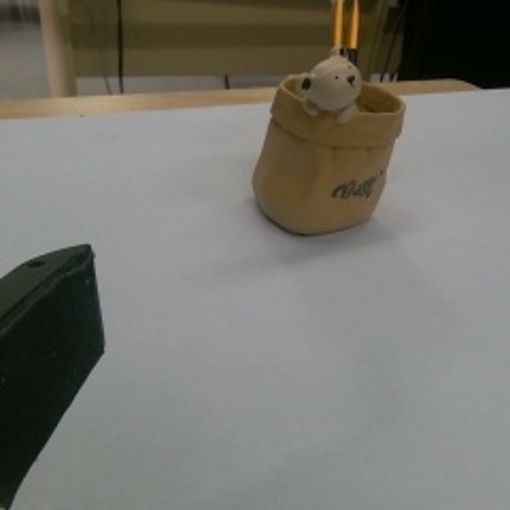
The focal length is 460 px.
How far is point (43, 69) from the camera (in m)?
2.431
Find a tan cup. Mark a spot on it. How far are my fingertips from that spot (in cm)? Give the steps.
Where the fingertips would meet: at (320, 263), depth: about 11.2 cm
Tan cup: at (319, 177), depth: about 25.8 cm
Forward = object depth - fingertip depth = 25.8 - 11.2 = 14.6 cm
Right of the fingertips: about 1.2 cm
Down from the fingertips: about -4.5 cm
Straight-line distance = sqrt(forward^2 + right^2 + down^2) = sqrt(14.6^2 + 1.2^2 + (-4.5)^2) = 15.3 cm
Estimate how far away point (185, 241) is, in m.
0.263
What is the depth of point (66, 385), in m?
0.080
